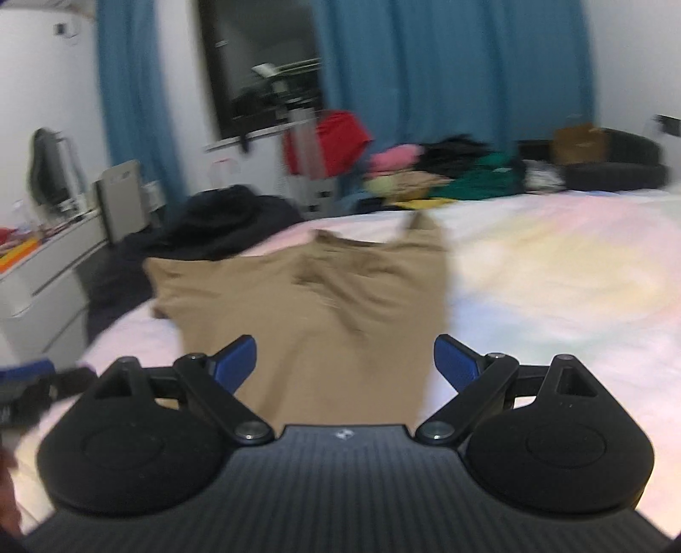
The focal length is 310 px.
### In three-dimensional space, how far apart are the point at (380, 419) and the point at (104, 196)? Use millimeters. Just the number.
1342

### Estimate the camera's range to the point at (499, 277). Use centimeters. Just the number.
44

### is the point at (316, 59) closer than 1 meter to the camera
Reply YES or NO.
NO

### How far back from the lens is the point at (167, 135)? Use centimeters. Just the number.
156

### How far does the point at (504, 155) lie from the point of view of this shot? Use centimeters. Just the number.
123

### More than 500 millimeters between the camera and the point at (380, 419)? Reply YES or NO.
NO

